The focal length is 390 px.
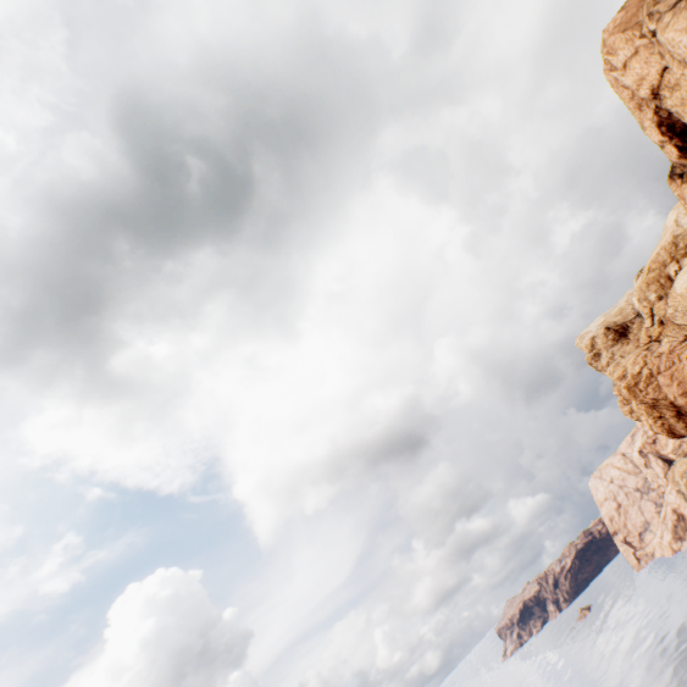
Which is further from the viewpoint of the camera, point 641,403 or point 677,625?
point 677,625

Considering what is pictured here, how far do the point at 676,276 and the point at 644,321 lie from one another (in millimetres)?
8488

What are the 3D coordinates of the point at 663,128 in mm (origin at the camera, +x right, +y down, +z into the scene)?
(14049, -9329, 16272)

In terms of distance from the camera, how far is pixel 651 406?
5586 centimetres

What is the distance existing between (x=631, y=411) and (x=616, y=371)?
265 inches

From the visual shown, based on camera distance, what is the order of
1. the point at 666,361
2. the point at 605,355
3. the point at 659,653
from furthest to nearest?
the point at 659,653, the point at 605,355, the point at 666,361

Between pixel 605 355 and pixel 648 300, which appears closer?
pixel 648 300

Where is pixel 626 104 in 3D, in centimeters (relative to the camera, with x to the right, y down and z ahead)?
(1297, -1081, 1697)

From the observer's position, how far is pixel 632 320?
214 ft

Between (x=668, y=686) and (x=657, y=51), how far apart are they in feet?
308

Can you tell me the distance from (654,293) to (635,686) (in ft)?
241

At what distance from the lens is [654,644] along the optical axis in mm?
78611

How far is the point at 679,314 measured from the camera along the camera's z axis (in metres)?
52.1

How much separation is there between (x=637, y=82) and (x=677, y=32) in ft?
14.2

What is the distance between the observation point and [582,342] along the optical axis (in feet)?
238

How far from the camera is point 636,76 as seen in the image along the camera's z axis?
49.3ft

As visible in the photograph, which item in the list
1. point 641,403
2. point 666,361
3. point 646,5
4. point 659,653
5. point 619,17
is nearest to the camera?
point 646,5

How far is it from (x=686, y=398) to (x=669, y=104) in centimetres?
5141

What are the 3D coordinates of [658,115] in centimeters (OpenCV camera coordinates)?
(1373, -984, 1615)

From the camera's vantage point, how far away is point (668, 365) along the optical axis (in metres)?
52.2

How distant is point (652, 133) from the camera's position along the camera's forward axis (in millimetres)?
16713

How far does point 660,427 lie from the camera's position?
56.6 meters
